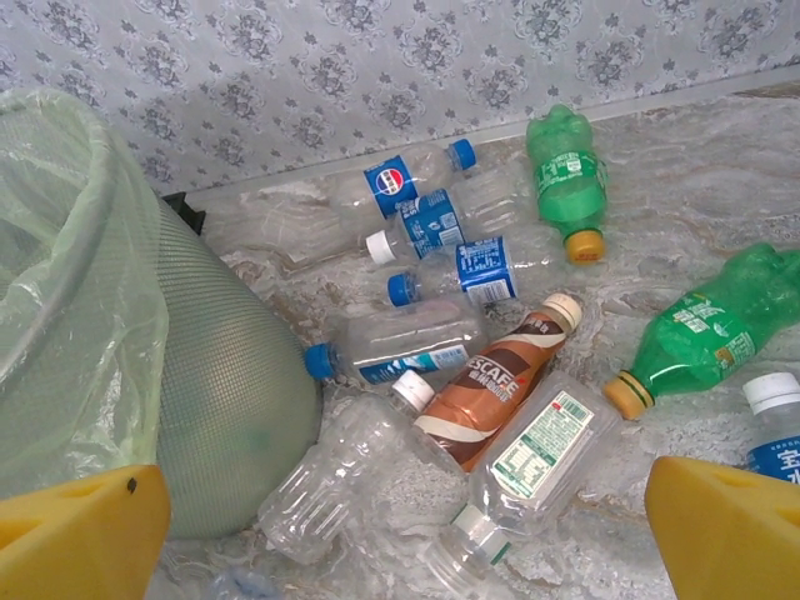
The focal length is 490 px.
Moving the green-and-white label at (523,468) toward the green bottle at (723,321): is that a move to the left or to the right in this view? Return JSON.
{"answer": "right"}
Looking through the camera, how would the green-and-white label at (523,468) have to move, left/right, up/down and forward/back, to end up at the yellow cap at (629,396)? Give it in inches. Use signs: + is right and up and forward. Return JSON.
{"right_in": 3.1, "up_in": 1.7, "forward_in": 0.8}
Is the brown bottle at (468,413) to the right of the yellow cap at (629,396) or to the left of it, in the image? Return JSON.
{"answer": "left"}
